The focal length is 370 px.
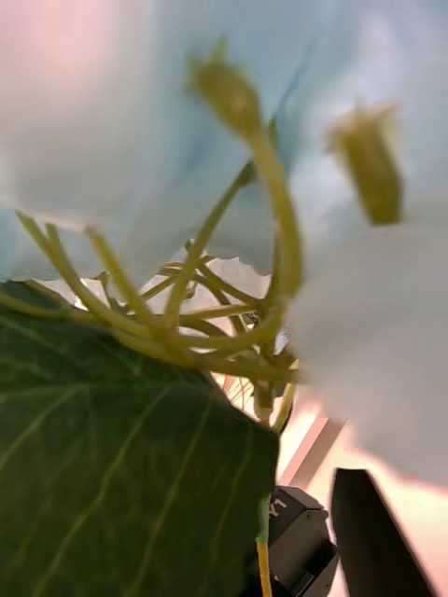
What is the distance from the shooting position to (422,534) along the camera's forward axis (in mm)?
382

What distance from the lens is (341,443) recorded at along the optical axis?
50.2 cm
